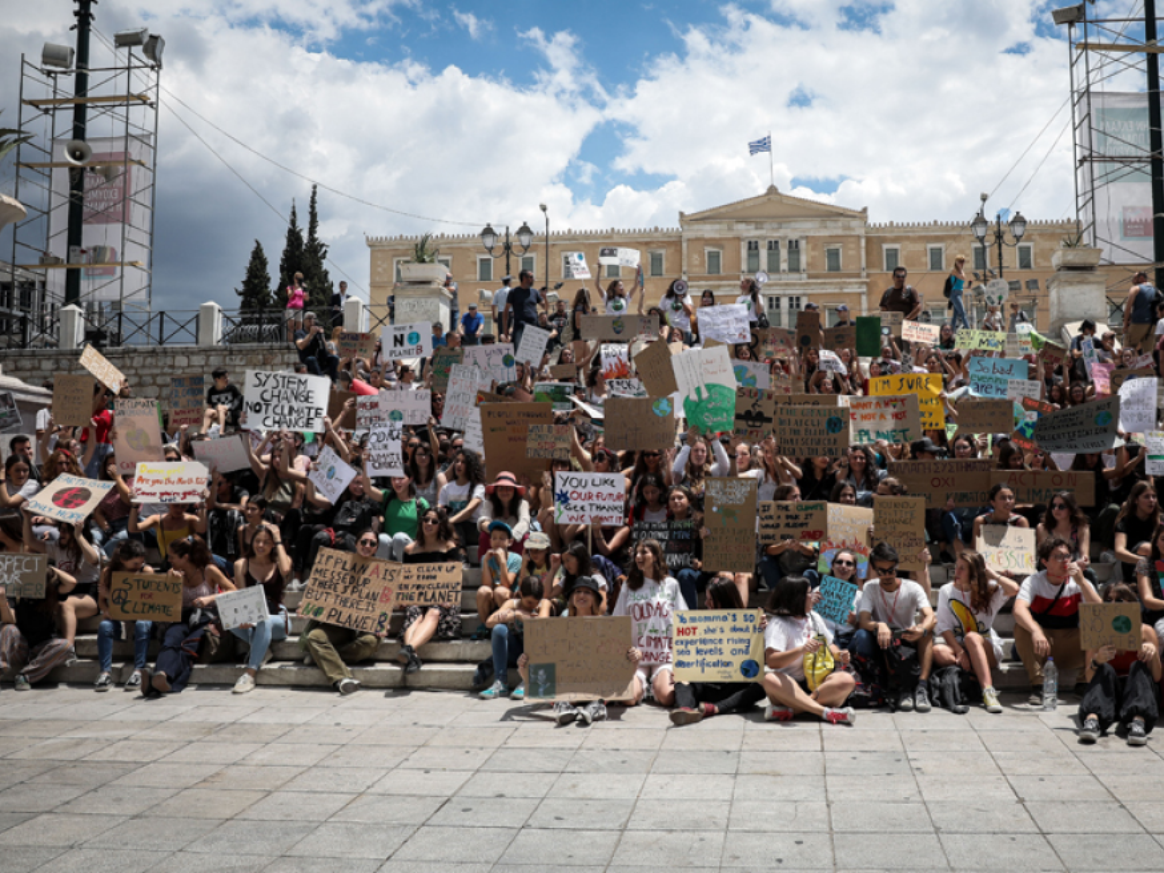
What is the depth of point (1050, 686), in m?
6.703
